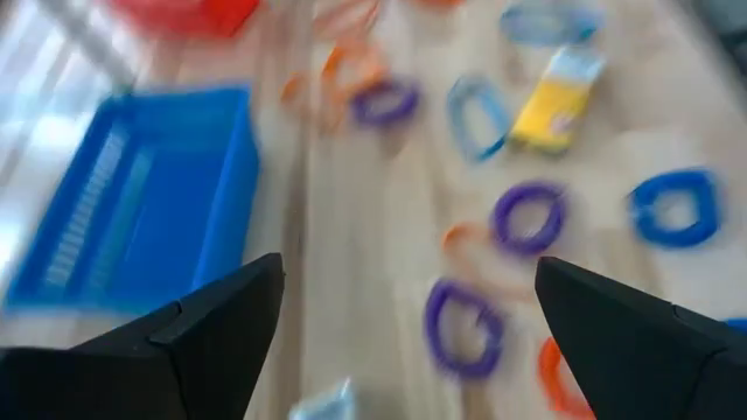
Question: How far is the yellow crayon box at (551, 114) from the end effector fingertips, in cm? Round it. Use a full sentence.
Answer: Right now, the yellow crayon box at (551, 114) is 21 centimetres from the gripper tips.

Question: Operator here: in the gripper camera, should I jog up or down to aim at the orange coil at (569, 404)? Use a full sentence.
Answer: For the jaws to point directly at the orange coil at (569, 404), the camera frame direction is down.

Question: Along the approach direction, how far must the gripper still advance to reach the orange coil at (569, 404), in cm? Round it. Use a full sentence.
Answer: The forward offset of the orange coil at (569, 404) from the gripper's fingertips along the approach axis is 5 centimetres.

Question: Work out how far left or right the orange coil at (569, 404) is from the claw. Use cm. Round it. Use a full sentence.
Answer: The arm's lateral step to align the jaws with the orange coil at (569, 404) is 9 centimetres to the right.

